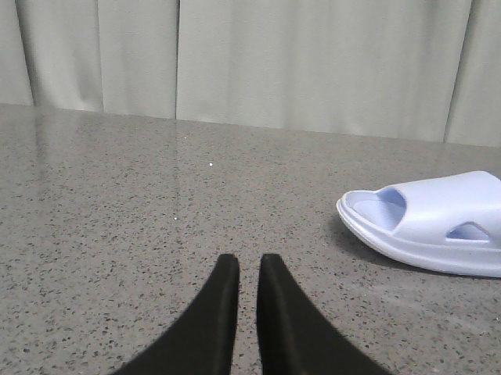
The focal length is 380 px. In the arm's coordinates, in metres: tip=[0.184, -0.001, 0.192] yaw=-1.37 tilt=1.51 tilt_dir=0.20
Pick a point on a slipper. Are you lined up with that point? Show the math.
Slipper: at (435, 224)
Spot straight below the gripper: below the image
Offset right in the image: about 0.139 m
Offset up in the image: about 0.146 m
Image right, in the arm's axes = (cos(yaw), sin(yaw)) = (cos(-1.37), sin(-1.37)) = (0.199, -0.980)
Image up, in the arm's axes = (-sin(yaw), cos(yaw)) = (0.980, 0.199)
Move = offset right * image right + offset up * image up = 0.139 * (0.199, -0.980) + 0.146 * (0.980, 0.199) = (0.171, -0.107) m
Target = tip + move = (0.184, -0.001) + (0.171, -0.107) = (0.355, -0.108) m
Distance to move = sqrt(0.171^2 + (-0.107)^2) = 0.202 m
Lined up (within 0.02 m)? 0.202 >= 0.02, so no
